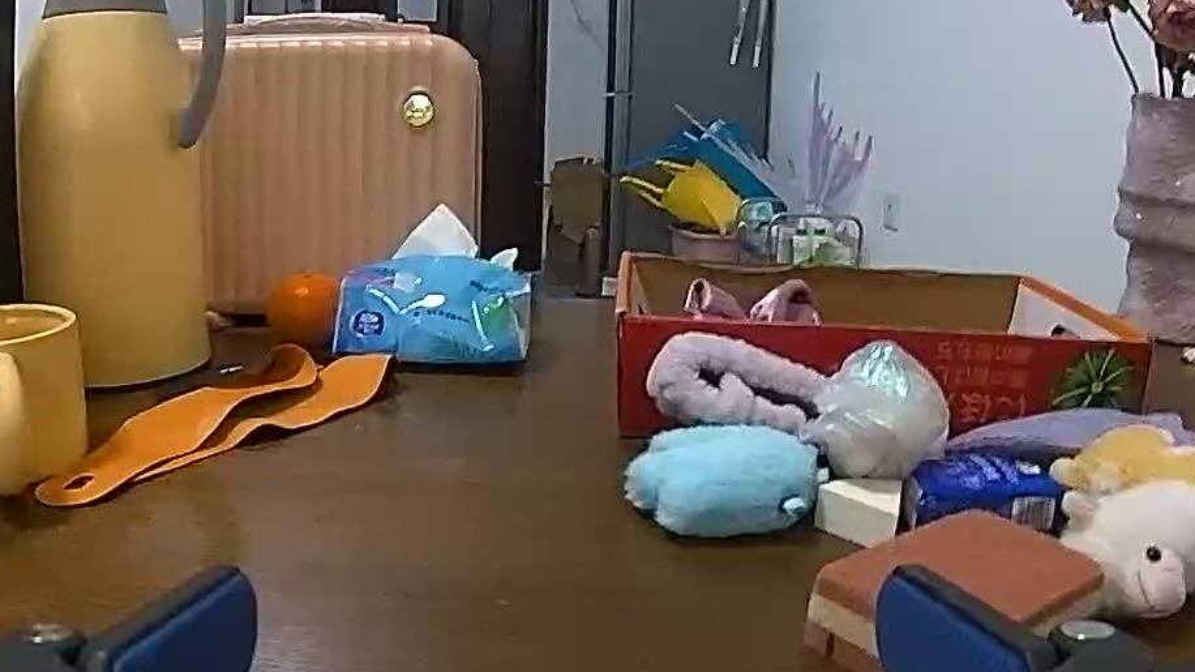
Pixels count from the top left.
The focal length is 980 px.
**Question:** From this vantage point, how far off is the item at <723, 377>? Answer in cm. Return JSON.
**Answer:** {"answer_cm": 48.4}

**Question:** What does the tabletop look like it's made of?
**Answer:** It appears to be made of dark brown wood.

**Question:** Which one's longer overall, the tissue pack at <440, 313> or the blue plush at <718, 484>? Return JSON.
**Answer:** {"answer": "tissue pack"}

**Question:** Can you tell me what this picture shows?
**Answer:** A brown table holds a yellow jug and mug, an orange fruit, a blue tissue pack, an orange strap-like item, and a red box with plush toys and other small items around it, with a suitcase behind and two blue gripper jaws at the bottom.

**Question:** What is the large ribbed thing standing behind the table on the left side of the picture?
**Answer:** A pinkish-peach suitcase

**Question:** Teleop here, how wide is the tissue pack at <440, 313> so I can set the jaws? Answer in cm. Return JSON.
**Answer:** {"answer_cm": 8.2}

